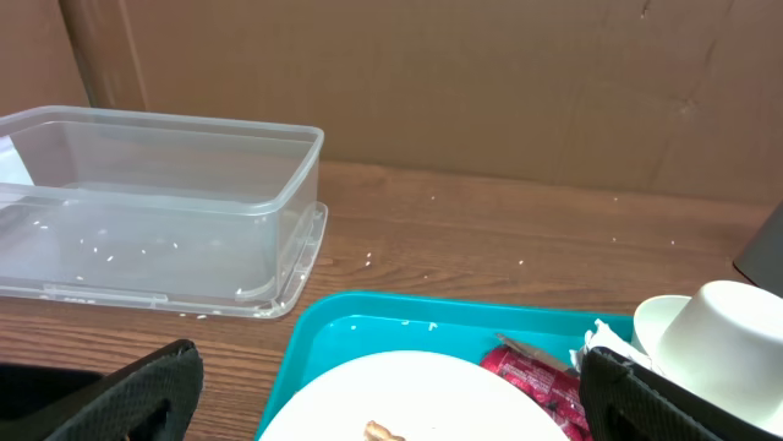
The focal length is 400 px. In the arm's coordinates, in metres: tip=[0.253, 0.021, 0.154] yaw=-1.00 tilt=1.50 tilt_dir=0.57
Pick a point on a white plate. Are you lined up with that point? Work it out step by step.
White plate: pixel (425, 392)
Going straight down, the gripper lands: below the picture
Gap right in the picture ≈ 0.034 m
Gap up in the picture ≈ 0.104 m
Picture right, in the arm's axes = (cos(yaw), sin(yaw)) = (cos(-1.00), sin(-1.00)) = (0.540, -0.841)
Picture up, in the arm's axes = (-sin(yaw), cos(yaw)) = (0.841, 0.540)
Move = gap right · picture right + gap up · picture up = 0.034 · (0.540, -0.841) + 0.104 · (0.841, 0.540) = (0.106, 0.028) m
New position = tip + move = (0.253, 0.021) + (0.106, 0.028) = (0.359, 0.049) m
Length of the move = √(0.106² + 0.028²) = 0.110 m
Lined up (within 0.02 m)? 0.110 ≥ 0.02, so no
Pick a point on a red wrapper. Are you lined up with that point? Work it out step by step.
Red wrapper: pixel (540, 380)
Going straight down, the gripper lands: below the picture
Gap right in the picture ≈ 0.115 m
Gap up in the picture ≈ 0.118 m
Picture right, in the arm's axes = (cos(yaw), sin(yaw)) = (cos(-1.00), sin(-1.00)) = (0.540, -0.841)
Picture up, in the arm's axes = (-sin(yaw), cos(yaw)) = (0.841, 0.540)
Move = gap right · picture right + gap up · picture up = 0.115 · (0.540, -0.841) + 0.118 · (0.841, 0.540) = (0.161, -0.033) m
New position = tip + move = (0.253, 0.021) + (0.161, -0.033) = (0.414, -0.012) m
Length of the move = √(0.161² + (-0.033)²) = 0.164 m
Lined up (within 0.02 m)? 0.164 ≥ 0.02, so no
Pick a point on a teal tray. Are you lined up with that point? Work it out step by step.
Teal tray: pixel (355, 325)
Going straight down, the gripper lands: below the picture
Gap right in the picture ≈ -0.017 m
Gap up in the picture ≈ 0.175 m
Picture right, in the arm's axes = (cos(yaw), sin(yaw)) = (cos(-1.00), sin(-1.00)) = (0.540, -0.841)
Picture up, in the arm's axes = (-sin(yaw), cos(yaw)) = (0.841, 0.540)
Move = gap right · picture right + gap up · picture up = -0.017 · (0.540, -0.841) + 0.175 · (0.841, 0.540) = (0.138, 0.109) m
New position = tip + move = (0.253, 0.021) + (0.138, 0.109) = (0.391, 0.130) m
Length of the move = √(0.138² + 0.109²) = 0.176 m
Lined up (within 0.02 m)? 0.176 ≥ 0.02, so no
